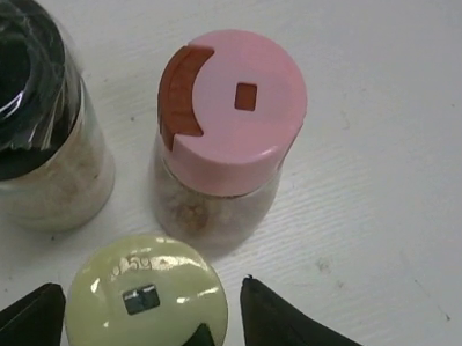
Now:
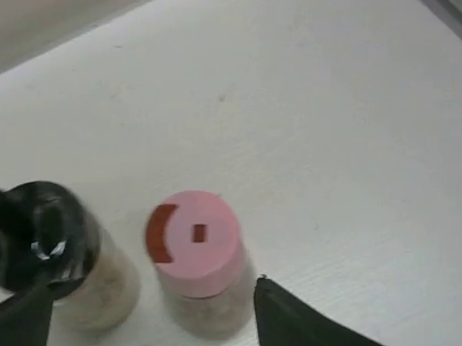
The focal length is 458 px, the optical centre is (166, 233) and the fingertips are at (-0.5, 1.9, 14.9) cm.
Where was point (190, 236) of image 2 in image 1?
[232, 100]
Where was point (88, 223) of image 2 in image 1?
[69, 65]
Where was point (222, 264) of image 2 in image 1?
[274, 149]
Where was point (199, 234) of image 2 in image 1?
[245, 98]
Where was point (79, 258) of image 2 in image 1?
[50, 117]
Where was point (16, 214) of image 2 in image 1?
out of view
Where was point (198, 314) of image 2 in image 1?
[191, 219]
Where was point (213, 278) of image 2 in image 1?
[256, 168]
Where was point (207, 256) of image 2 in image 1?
[253, 133]
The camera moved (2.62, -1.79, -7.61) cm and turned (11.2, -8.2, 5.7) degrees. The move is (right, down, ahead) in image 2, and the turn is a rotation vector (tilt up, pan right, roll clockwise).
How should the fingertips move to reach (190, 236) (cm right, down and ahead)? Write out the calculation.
Match in image 1: (232, 100)
Lens distortion: small
With the camera's turn undone = (232, 100) rotated by (-11.2, 8.2, -5.7) degrees = (288, 182)
Shift in x = 288 - 190 = 98 px
Pixels from centre = 288 - 166 = 122 px
Depth = (focal length * move right - pixels from centre * move ahead) / shift = (458 * 2.62 - 122 * (-7.61)) / 98 = (1199.96 - (-928.42)) / 98 = 2128.38 / 98 = 21.7 cm
Right of the camera = (x - centre x) * depth / focal length = (190 - 166) * 21.7 / 458 = 1.1 cm
Down from the camera = (y - centre y) * depth / focal length = (236 - 233) * 21.7 / 458 = 0.1 cm
From the fingertips = (right, down, depth) - fingertips = (1.1, 0.1, 21.7) - (-0.5, 1.9, 14.9) = (1.6, -1.8, 6.8) cm
Between the fingers? no
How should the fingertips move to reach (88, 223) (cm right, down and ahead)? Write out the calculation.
Match in image 1: (69, 65)
Lens distortion: small
With the camera's turn undone = (69, 65) rotated by (-11.2, 8.2, -5.7) degrees = (128, 170)
Shift in y = 170 - 223 = -53 px
Pixels from centre = 170 - 233 = -63 px
Depth = (focal length * move down - pixels from centre * move ahead) / shift = (458 * (-1.79) - (-63) * (-7.61)) / (-53) = (-819.82 - 479.43) / (-53) = -1299.25 / (-53) = 24.5 cm
Right of the camera = (x - centre x) * depth / focal length = (88 - 166) * 24.5 / 458 = -4.2 cm
Down from the camera = (y - centre y) * depth / focal length = (223 - 233) * 24.5 / 458 = -0.5 cm
From the fingertips = (right, down, depth) - fingertips = (-4.2, -0.5, 24.5) - (-0.5, 1.9, 14.9) = (-3.7, -2.4, 9.6) cm
Between the fingers? no
